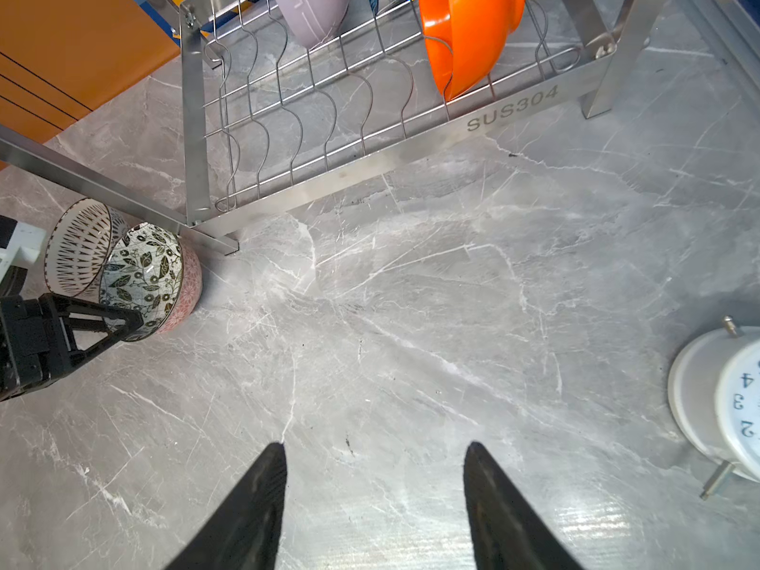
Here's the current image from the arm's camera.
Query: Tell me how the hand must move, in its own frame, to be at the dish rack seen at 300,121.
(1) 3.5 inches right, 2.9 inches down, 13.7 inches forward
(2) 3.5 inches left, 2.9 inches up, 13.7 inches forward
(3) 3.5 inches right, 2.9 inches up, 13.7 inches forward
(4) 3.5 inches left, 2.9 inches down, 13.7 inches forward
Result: (2) 3.5 inches left, 2.9 inches up, 13.7 inches forward
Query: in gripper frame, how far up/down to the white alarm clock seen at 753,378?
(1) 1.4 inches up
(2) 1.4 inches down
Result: (2) 1.4 inches down
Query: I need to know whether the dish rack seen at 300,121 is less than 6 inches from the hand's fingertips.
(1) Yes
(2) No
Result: (2) No
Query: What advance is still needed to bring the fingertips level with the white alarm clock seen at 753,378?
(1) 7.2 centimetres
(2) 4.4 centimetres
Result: (1) 7.2 centimetres
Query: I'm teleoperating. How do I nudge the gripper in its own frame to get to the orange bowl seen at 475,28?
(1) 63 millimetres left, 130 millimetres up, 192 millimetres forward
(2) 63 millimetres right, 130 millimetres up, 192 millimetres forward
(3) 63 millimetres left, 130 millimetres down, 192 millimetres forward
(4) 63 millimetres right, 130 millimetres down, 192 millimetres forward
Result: (2) 63 millimetres right, 130 millimetres up, 192 millimetres forward
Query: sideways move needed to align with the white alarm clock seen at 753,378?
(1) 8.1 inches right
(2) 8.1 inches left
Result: (1) 8.1 inches right
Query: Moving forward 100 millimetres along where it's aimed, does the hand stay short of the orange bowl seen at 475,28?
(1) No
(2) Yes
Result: (2) Yes
